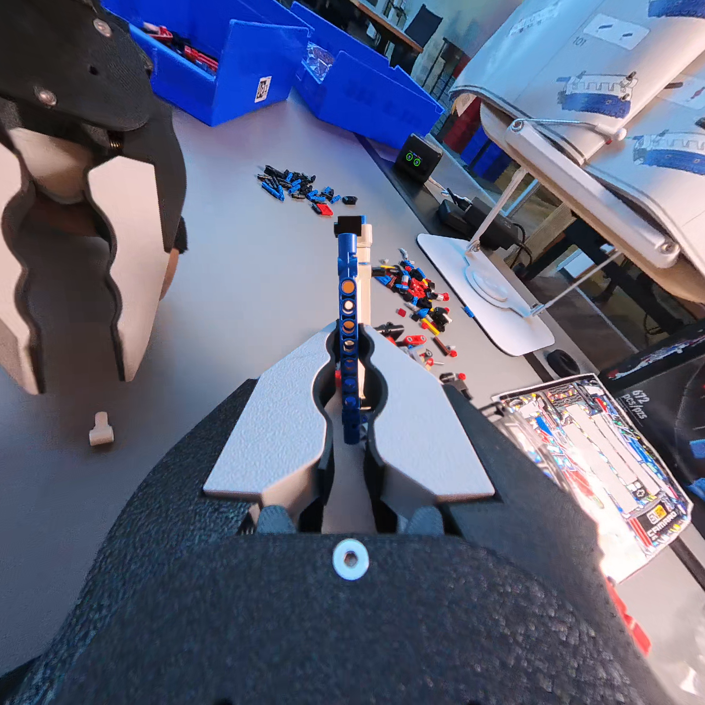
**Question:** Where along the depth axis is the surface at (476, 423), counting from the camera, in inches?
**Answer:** 3.2in

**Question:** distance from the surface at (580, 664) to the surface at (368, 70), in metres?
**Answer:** 0.699m

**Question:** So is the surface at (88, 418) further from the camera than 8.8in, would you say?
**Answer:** no

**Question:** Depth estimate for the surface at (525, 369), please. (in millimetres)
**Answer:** 363mm

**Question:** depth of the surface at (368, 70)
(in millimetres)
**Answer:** 504mm

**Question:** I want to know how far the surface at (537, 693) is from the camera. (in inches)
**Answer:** 1.5in

